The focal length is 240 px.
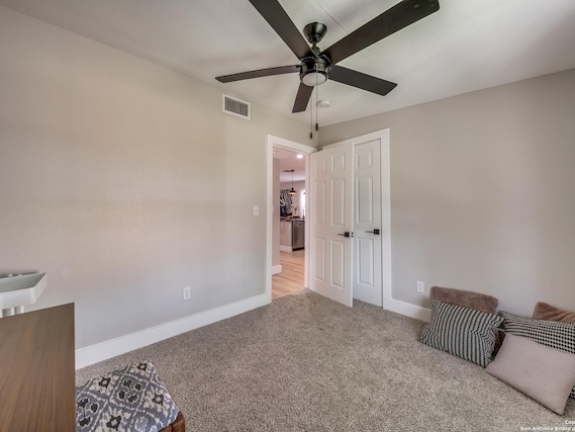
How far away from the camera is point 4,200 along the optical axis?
151 centimetres

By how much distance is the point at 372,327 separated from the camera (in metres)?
2.45

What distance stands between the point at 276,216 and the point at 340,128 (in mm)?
1956

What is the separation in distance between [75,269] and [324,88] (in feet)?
8.59

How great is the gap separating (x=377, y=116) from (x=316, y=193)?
122 centimetres

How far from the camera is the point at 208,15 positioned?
1512 mm

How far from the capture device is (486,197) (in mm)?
2266

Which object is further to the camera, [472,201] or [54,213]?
[472,201]

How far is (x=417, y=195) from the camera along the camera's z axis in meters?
2.66

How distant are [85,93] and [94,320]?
1.70 meters

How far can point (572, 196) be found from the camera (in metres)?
1.91

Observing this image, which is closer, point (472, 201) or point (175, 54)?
point (175, 54)

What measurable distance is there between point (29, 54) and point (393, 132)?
320 centimetres

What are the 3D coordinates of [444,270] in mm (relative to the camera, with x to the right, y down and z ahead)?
(1613, 562, 2505)

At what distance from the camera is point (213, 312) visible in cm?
249

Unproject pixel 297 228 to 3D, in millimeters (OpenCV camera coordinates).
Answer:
(292, 351, 6993)

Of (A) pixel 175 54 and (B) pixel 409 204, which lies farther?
(B) pixel 409 204

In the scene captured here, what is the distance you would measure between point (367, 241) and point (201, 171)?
84.4 inches

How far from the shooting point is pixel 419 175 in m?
2.65

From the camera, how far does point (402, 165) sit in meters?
2.76

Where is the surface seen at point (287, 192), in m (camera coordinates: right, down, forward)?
(0.00, -0.89, 9.16)

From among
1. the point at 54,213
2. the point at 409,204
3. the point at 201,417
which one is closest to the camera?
the point at 201,417

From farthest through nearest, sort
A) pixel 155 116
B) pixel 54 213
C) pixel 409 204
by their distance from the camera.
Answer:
1. pixel 409 204
2. pixel 155 116
3. pixel 54 213
